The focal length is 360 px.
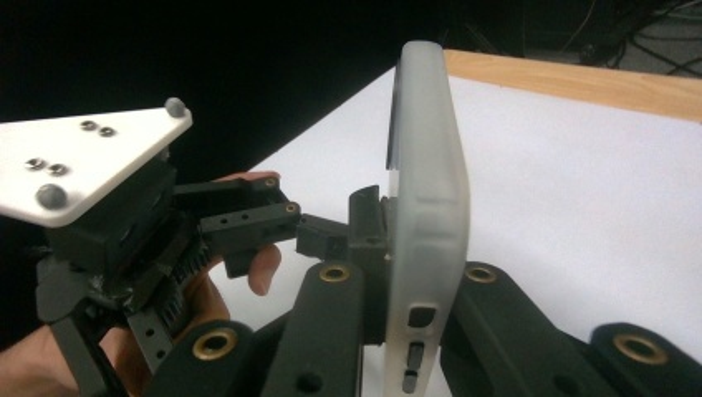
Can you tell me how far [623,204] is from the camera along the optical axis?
11.19 inches

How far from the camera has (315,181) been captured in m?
0.45

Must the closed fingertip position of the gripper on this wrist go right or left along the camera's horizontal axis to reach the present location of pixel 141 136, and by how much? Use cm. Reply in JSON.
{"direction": "left", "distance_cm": 8.6}

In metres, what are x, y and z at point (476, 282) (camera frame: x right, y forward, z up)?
(0.026, 0.073, -0.017)

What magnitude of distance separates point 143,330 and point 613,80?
0.52m

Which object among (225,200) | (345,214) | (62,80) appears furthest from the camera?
(62,80)

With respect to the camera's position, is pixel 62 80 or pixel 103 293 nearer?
pixel 103 293

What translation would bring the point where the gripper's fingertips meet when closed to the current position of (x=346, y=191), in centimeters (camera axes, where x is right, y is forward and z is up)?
(-1.2, 30.4, 1.5)

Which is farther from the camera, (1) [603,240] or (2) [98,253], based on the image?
(1) [603,240]

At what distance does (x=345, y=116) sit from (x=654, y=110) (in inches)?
14.40

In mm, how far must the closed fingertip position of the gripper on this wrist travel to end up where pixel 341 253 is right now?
73

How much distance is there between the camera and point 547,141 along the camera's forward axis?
0.36m

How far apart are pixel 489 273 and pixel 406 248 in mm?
25

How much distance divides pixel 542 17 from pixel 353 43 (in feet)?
2.41

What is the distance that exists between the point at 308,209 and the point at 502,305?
1.181 feet

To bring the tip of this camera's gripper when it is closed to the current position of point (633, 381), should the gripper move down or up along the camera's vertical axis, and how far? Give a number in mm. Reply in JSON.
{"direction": "down", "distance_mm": 19}

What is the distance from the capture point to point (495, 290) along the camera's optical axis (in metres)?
0.07

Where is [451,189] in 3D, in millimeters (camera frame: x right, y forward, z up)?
(17, 60, 1)

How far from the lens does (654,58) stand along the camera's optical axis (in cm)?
135.4

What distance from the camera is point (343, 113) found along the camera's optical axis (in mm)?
551

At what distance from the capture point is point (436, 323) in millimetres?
72

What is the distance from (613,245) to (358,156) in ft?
0.93

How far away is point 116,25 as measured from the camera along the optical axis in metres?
0.73

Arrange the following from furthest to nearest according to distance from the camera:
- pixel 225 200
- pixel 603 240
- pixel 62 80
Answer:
pixel 62 80, pixel 603 240, pixel 225 200

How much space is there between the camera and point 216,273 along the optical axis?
1.283 ft

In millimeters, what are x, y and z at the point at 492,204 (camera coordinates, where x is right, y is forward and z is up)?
(131, 329, -6)

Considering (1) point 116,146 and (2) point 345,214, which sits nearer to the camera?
(1) point 116,146
